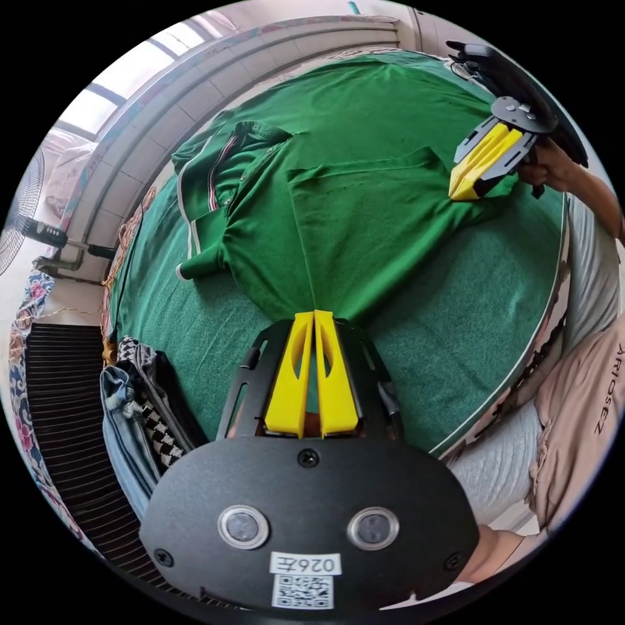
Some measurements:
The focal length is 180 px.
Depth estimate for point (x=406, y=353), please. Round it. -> Close to 0.16 meters.
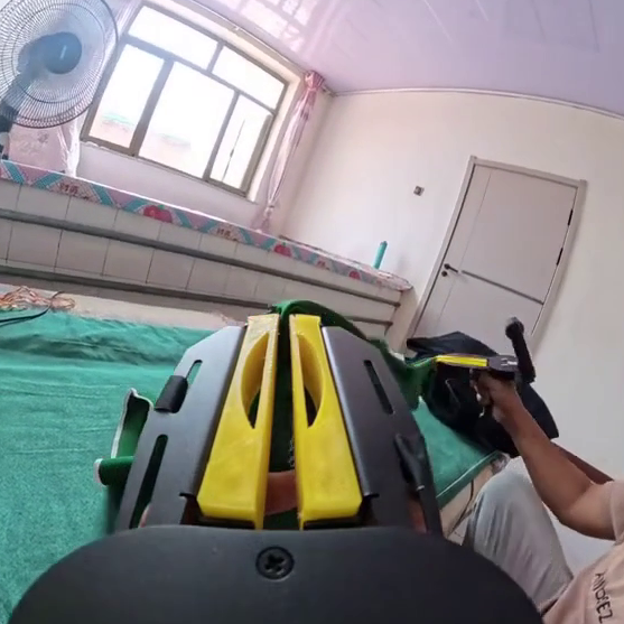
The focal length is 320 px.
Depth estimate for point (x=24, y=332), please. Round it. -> Close to 0.51 meters.
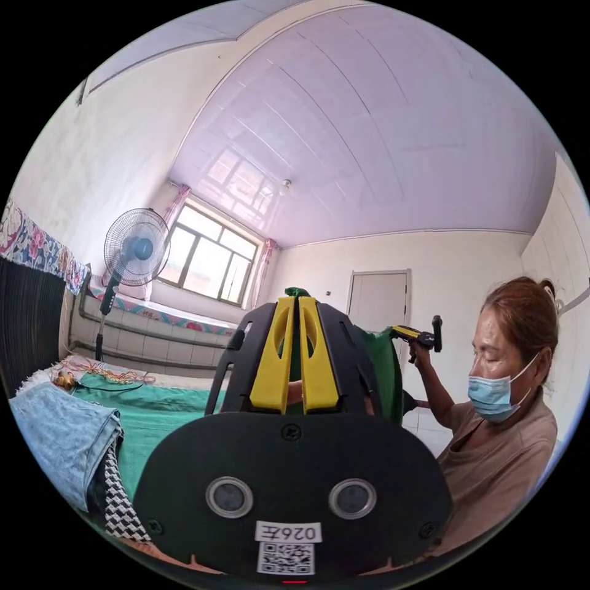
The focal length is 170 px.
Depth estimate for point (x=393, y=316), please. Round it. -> Close to 2.73 meters.
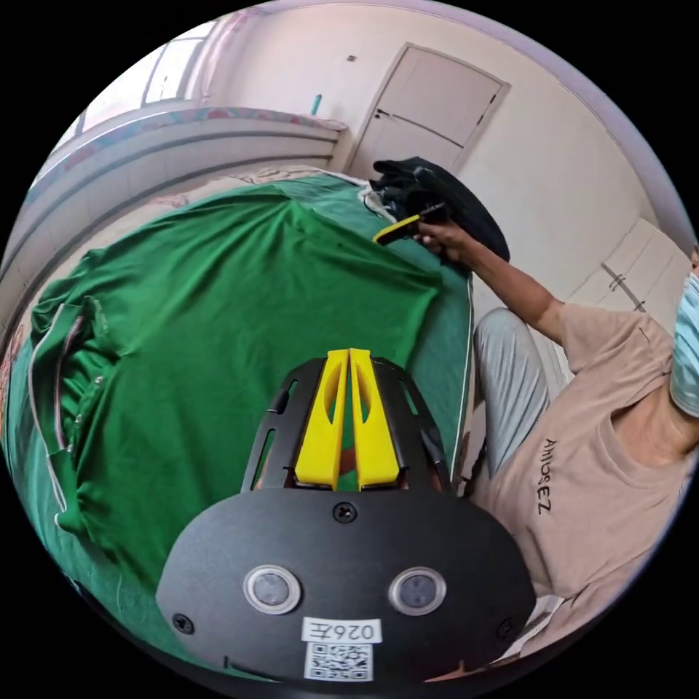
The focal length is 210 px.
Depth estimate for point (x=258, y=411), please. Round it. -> Close to 0.20 meters.
